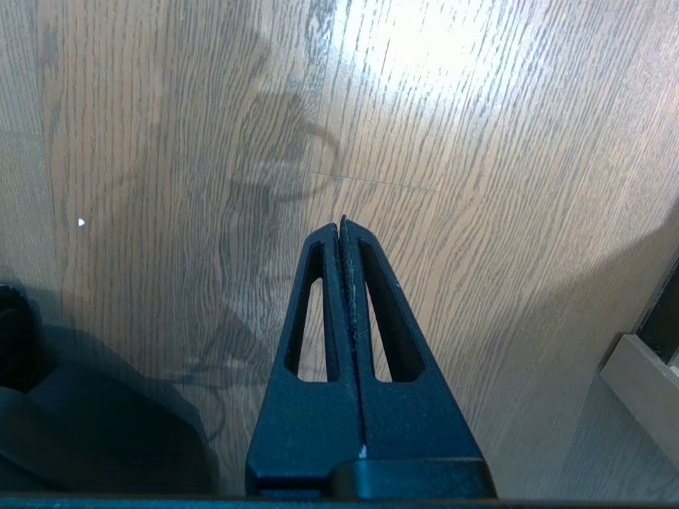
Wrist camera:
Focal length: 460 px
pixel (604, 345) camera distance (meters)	0.51
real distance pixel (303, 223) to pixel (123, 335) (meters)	0.25
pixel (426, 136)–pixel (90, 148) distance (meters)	0.32
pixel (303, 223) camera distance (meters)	0.45
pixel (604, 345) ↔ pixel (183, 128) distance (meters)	0.49
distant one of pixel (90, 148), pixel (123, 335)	pixel (123, 335)
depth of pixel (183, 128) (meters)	0.41
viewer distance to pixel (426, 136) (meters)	0.42
